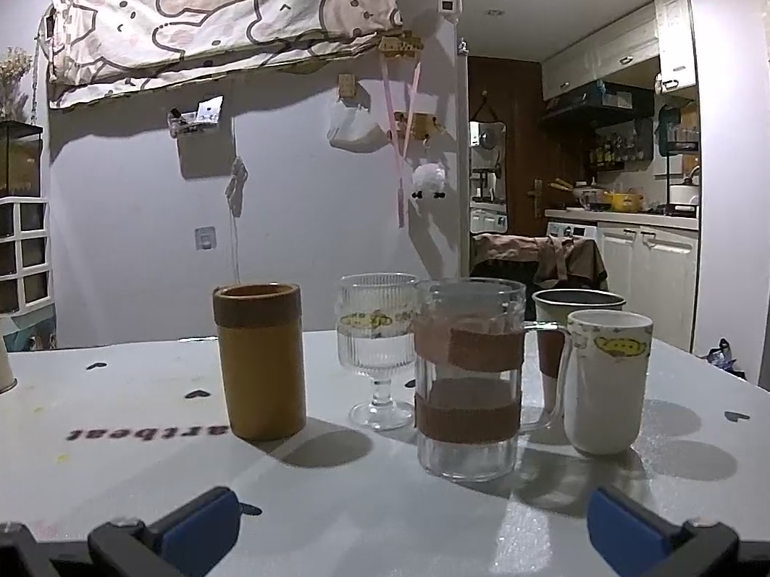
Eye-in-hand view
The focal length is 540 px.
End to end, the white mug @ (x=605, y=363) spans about eleven centimetres.
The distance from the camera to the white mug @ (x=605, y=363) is thirty-five centimetres.
